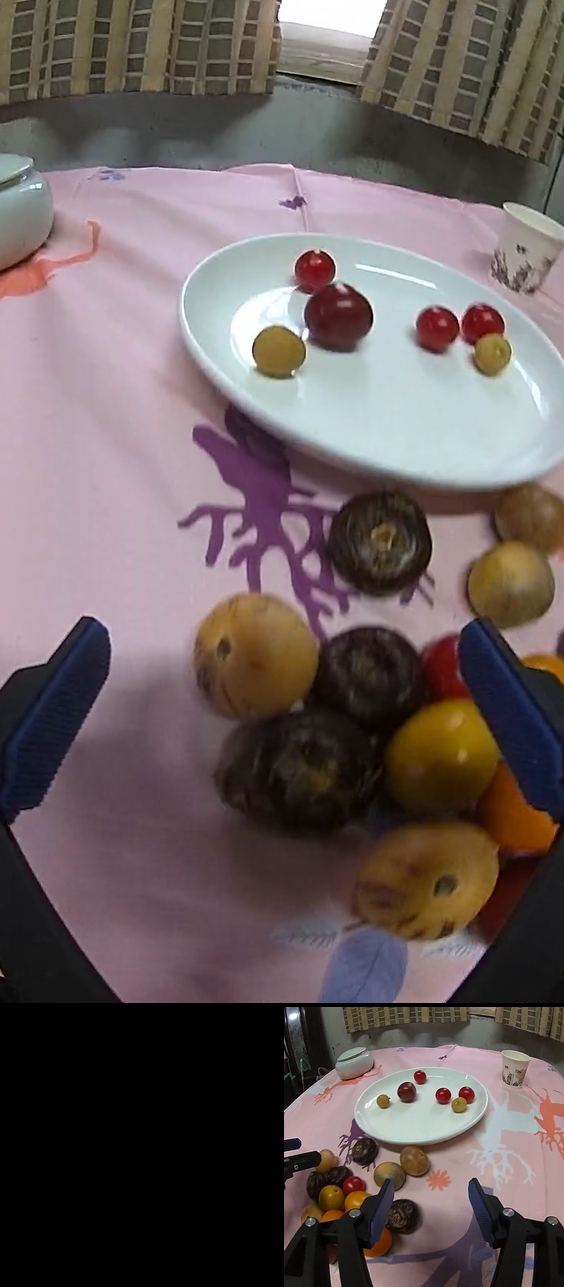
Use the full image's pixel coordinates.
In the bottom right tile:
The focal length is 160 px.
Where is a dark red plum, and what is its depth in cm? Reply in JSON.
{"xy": [407, 1091], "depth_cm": 29.8}
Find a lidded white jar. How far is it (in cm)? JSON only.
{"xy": [354, 1063], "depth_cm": 42.2}
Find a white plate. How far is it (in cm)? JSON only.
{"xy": [421, 1133], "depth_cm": 25.9}
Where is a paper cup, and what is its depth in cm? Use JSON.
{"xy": [514, 1070], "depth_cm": 29.9}
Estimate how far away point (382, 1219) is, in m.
0.086
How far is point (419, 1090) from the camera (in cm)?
34.6
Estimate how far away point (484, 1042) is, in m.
0.833
